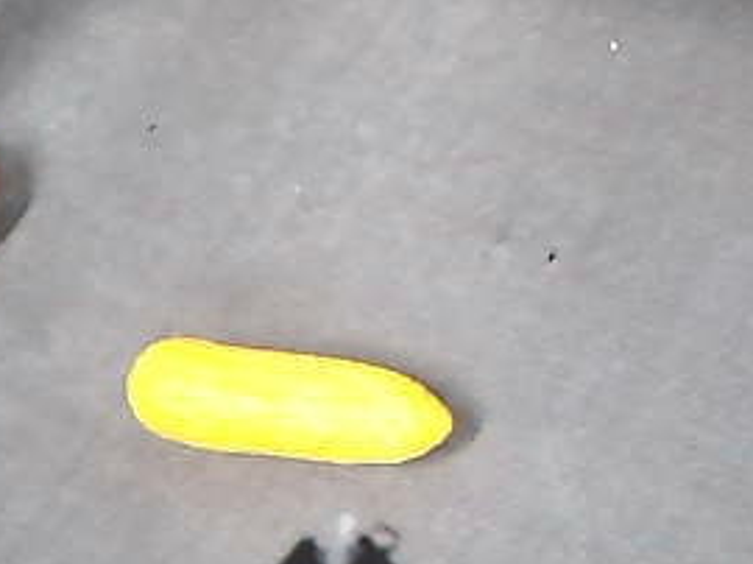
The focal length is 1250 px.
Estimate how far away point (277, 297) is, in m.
0.559
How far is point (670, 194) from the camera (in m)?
0.536
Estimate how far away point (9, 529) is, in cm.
53.4
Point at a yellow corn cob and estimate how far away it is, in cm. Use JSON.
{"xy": [285, 403], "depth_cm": 48.8}
